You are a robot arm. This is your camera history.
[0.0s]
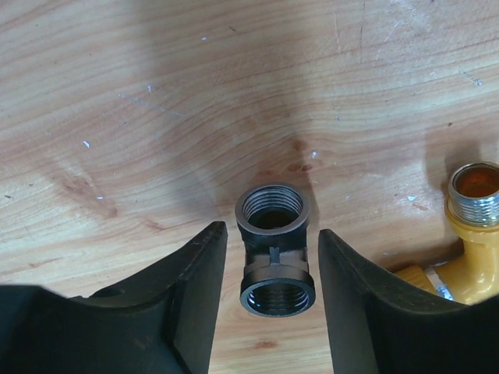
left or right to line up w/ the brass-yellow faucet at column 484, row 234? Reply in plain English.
It's right for the brass-yellow faucet at column 484, row 234.
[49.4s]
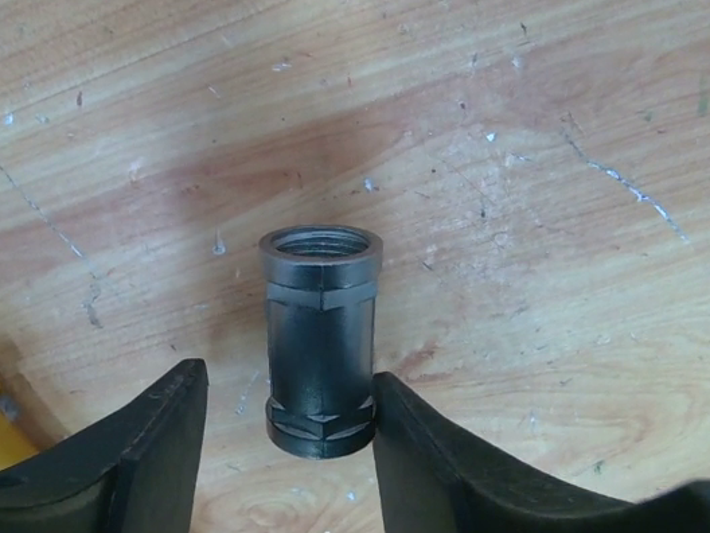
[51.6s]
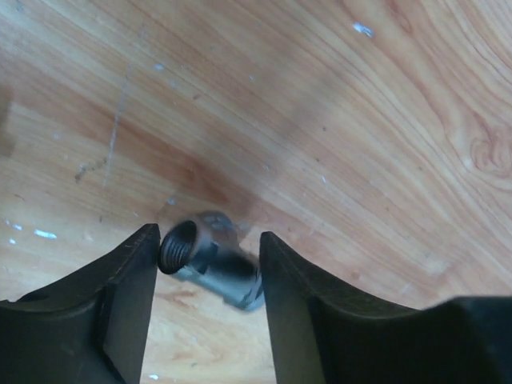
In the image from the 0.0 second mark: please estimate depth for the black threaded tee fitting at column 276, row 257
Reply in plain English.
The black threaded tee fitting at column 276, row 257 sits about 11cm away.
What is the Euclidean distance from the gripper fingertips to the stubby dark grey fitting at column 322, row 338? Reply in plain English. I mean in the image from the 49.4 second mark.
Something like 3cm.
